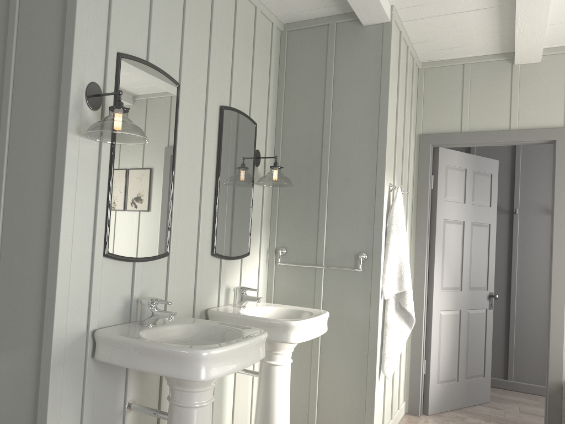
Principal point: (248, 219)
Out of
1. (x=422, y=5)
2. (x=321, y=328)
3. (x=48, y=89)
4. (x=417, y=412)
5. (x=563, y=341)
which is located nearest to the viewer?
(x=48, y=89)

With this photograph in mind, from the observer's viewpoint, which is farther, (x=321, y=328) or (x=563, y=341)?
(x=563, y=341)

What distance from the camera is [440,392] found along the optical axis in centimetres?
385

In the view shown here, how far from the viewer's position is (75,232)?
184cm

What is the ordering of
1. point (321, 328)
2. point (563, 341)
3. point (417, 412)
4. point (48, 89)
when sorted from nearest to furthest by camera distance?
point (48, 89) → point (321, 328) → point (563, 341) → point (417, 412)

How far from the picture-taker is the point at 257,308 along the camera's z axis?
2.87 meters

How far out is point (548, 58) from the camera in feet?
11.5

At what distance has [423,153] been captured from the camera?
385 centimetres

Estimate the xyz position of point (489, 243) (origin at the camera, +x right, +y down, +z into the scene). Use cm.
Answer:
(208, 20, 422)

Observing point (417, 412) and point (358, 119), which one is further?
point (417, 412)

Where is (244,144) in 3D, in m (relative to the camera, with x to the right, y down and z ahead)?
(-0.02, -0.45, 2.93)

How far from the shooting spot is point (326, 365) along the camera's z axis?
310 cm

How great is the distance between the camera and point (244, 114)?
9.57 ft

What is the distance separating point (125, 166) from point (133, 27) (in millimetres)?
597

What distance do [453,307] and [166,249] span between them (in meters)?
2.68

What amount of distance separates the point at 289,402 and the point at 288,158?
1.55 meters

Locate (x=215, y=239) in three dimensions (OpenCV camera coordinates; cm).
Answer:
(-18, 11, 267)

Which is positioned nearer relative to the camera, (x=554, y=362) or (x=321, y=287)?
(x=321, y=287)

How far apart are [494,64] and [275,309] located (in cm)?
252

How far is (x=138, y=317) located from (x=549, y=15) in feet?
9.98

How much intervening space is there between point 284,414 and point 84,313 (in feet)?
4.25

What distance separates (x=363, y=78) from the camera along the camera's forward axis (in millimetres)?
3096

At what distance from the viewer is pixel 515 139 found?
3.56m
